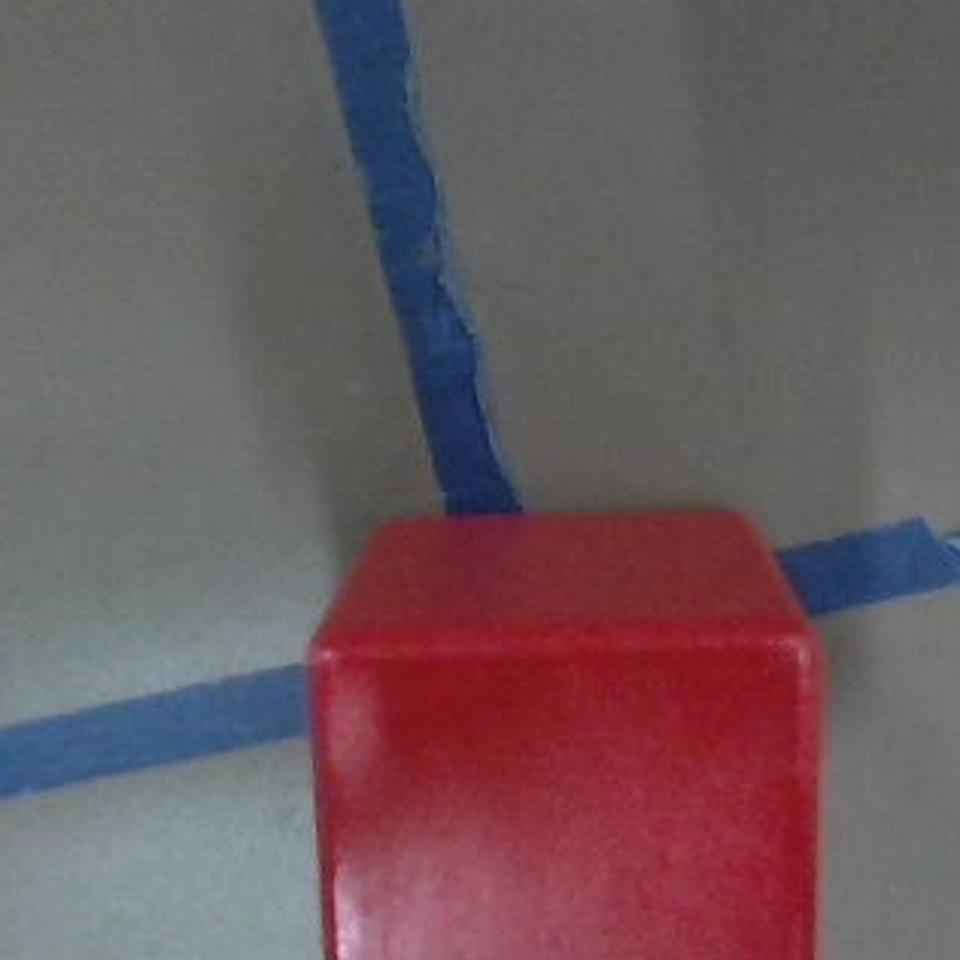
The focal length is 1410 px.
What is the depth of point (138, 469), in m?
0.184
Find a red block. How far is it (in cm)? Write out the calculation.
Pixel: (566, 706)
Endpoints: (317, 800), (815, 800)
Apparent span = 815 − 317 = 498 px
Real span ≈ 4.8 cm
Depth = focal length × real span ÷ apparent span = 1410 × 4.8 ÷ 498 = 13.6 cm
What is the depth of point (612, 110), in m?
0.171
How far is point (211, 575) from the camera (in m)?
0.187
